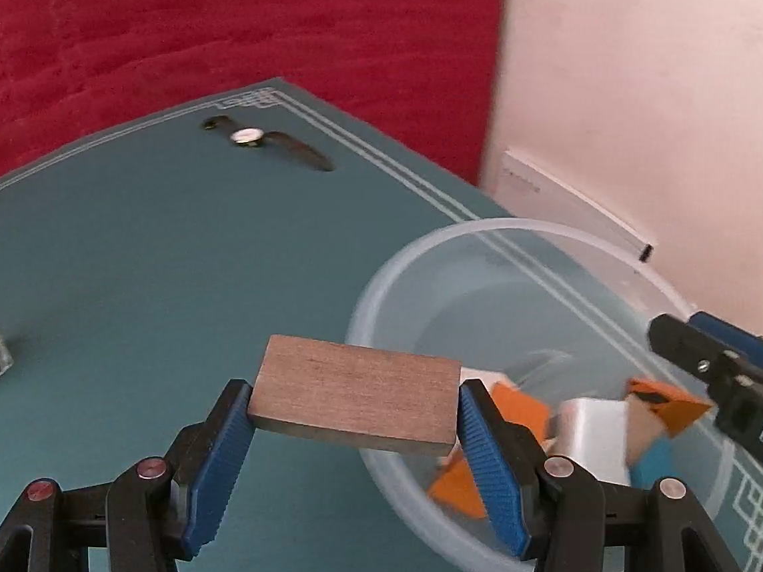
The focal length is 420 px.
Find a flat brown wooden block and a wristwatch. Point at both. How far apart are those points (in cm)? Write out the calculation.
Flat brown wooden block: at (354, 393), depth ≈ 11.4 cm
Wristwatch: at (260, 139), depth ≈ 38.7 cm
Gap in the image plane ≈ 19.8 cm
Depth gap = 38.7 - 11.4 = 27.3 cm
Straight-line distance = sqrt(gap in the image plane^2 + depth gap^2) = sqrt(19.8^2 + 27.3^2) = 33.7 cm
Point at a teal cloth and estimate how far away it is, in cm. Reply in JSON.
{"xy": [143, 279], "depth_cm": 25.5}
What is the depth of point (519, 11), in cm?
68.4
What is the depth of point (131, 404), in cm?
19.0
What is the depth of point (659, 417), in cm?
16.4
